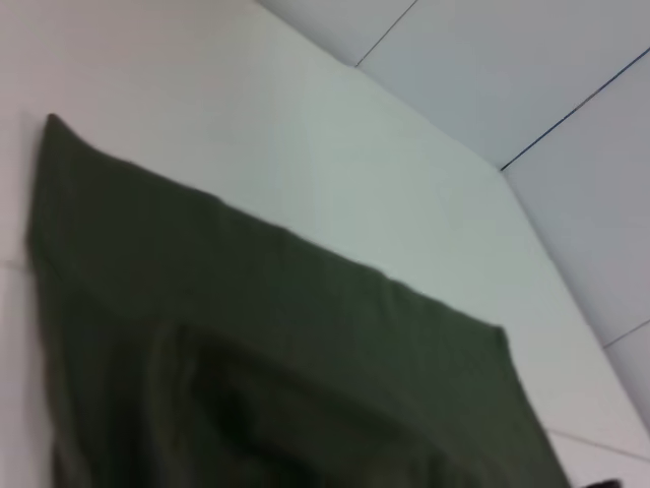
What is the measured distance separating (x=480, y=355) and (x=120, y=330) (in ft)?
1.287

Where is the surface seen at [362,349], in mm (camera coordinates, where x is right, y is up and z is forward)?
(34, -80, 488)

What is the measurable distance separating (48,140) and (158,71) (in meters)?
0.176

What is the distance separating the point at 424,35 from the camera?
926mm

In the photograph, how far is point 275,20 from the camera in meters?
0.844

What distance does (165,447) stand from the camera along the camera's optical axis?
316mm

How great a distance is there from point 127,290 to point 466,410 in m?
0.311

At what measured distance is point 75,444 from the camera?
285 mm

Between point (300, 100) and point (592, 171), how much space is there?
53.8cm

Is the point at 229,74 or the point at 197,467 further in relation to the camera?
the point at 229,74

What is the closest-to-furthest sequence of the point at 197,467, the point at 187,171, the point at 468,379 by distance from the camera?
the point at 197,467 → the point at 187,171 → the point at 468,379

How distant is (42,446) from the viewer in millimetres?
280

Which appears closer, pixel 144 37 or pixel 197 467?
pixel 197 467

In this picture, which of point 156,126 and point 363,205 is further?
point 363,205

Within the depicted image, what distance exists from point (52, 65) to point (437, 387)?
1.283ft

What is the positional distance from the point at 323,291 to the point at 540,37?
2.148ft

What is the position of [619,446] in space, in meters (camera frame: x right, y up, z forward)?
(0.349, -0.231, 0.725)

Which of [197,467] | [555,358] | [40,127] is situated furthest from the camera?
[555,358]

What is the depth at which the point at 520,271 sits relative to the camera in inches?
34.40

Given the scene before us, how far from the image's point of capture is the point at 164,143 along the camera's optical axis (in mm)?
486

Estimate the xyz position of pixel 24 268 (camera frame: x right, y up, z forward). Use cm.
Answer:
(-15.6, -1.1, 33.1)

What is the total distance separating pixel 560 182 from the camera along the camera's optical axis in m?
1.040

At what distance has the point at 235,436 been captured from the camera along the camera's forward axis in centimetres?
35.1
